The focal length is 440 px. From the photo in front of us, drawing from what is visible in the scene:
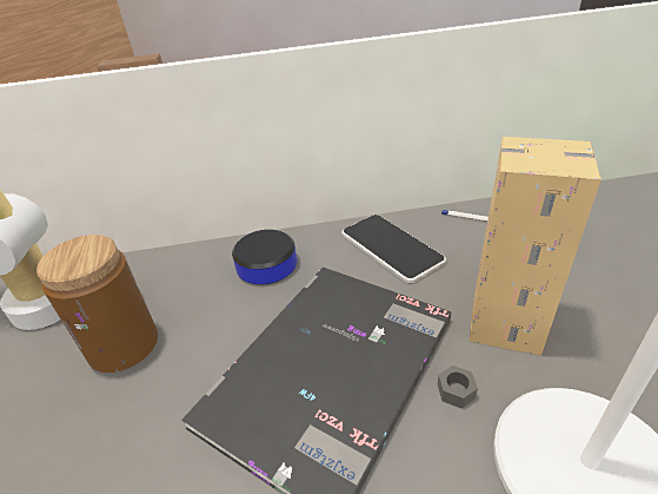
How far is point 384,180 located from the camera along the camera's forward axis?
1070mm

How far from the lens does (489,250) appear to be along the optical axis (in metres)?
0.406

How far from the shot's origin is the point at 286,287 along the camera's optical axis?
1.878 ft

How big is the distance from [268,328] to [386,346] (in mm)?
132

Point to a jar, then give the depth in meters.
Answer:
[98,302], 0.419 meters

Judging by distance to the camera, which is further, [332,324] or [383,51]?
[383,51]

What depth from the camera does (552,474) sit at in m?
0.356

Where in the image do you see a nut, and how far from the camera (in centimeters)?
(462, 380), 43.7 centimeters

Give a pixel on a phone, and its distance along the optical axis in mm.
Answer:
[394,248], 608 mm

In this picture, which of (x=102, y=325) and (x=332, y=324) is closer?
(x=102, y=325)

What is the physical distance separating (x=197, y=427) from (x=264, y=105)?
687mm

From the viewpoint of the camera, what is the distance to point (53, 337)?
1.733 ft

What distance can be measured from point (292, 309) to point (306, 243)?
150 millimetres

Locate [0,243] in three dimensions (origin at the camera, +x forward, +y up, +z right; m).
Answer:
(0.464, 0.004, -0.353)

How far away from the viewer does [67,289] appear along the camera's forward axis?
0.403 meters

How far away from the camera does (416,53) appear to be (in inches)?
35.59

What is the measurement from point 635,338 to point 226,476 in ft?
1.417

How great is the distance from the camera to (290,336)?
1.590 ft

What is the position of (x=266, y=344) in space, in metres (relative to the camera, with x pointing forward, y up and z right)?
(0.478, -0.106, -0.068)

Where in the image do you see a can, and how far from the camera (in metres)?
(265, 256), 0.570 metres

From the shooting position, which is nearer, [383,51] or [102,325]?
[102,325]
